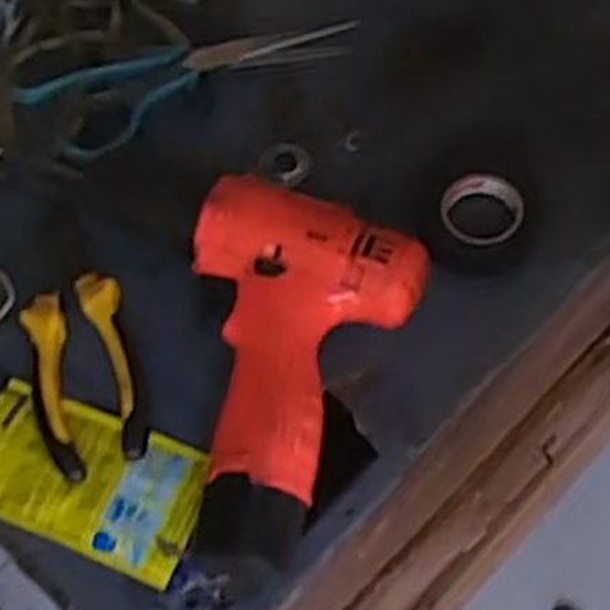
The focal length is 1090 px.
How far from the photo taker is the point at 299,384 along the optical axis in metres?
0.536

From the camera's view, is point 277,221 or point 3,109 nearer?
point 277,221

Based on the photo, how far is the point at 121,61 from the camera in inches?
25.28

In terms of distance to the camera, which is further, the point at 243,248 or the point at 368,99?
the point at 368,99

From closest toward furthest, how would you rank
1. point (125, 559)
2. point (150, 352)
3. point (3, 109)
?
point (125, 559) < point (150, 352) < point (3, 109)

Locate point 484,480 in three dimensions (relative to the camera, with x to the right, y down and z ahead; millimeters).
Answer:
(112, 109, 676)

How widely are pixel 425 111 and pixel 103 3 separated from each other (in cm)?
21.1

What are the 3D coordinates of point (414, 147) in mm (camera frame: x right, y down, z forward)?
(63, -90, 640)

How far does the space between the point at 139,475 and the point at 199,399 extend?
0.052 m

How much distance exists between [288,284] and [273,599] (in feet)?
0.512

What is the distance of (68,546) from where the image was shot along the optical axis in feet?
1.720

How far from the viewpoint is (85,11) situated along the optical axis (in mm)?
685

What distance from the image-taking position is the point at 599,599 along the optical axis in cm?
114.4

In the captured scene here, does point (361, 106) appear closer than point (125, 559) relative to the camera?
No

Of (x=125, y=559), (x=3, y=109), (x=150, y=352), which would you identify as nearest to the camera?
(x=125, y=559)

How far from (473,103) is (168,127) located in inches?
6.92

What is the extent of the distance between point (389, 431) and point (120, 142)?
8.74 inches

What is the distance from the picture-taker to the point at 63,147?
613 millimetres

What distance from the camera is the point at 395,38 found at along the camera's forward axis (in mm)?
671

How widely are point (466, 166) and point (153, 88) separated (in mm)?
184

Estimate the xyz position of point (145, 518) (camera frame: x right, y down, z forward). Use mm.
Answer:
(-78, 105, 527)

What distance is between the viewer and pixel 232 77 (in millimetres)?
653

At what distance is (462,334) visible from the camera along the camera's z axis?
0.575m
